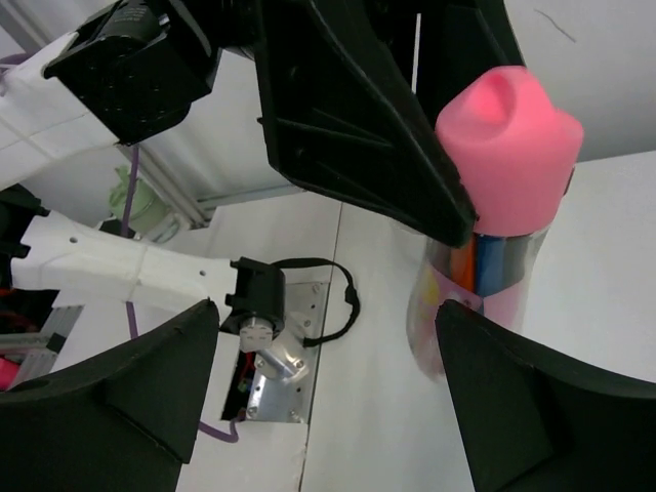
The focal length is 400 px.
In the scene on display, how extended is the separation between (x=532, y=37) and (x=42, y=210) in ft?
2.02

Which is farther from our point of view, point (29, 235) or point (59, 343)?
point (59, 343)

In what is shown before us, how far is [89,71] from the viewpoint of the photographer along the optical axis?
213 millimetres

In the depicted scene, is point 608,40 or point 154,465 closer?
point 154,465

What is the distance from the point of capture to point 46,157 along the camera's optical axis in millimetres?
267

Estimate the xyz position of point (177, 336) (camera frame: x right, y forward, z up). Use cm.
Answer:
(-4.3, 11.0, -2.3)

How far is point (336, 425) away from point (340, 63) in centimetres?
44.3

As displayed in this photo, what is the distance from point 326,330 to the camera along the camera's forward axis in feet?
1.84

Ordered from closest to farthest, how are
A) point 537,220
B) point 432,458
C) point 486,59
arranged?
point 537,220
point 486,59
point 432,458

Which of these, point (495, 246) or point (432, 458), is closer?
point (495, 246)

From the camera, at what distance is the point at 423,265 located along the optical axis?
15.9 cm

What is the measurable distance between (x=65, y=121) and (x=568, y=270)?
20.74 inches

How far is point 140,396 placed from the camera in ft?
0.29

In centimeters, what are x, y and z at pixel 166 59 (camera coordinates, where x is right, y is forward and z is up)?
(-8.7, 20.5, 9.8)

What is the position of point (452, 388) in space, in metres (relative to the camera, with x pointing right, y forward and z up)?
(0.039, 0.132, -0.045)

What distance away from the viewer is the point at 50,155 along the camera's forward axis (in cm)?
26.5

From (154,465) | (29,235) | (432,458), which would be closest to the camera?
(154,465)

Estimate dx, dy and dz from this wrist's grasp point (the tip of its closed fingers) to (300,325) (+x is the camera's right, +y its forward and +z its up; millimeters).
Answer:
(-46, 416, -82)

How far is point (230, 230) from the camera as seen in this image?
755 millimetres

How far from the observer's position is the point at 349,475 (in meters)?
0.44

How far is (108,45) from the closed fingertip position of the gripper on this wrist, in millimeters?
177

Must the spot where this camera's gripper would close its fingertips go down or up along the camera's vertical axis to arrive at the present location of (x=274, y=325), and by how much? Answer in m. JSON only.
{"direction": "down", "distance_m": 0.060}

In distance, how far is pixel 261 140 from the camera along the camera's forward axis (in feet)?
2.46

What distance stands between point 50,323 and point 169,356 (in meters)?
0.84

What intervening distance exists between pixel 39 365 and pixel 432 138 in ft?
2.75

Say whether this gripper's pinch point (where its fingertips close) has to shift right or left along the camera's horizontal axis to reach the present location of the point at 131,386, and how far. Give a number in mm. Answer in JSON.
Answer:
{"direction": "left", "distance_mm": 40}

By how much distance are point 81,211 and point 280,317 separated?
72.9 centimetres
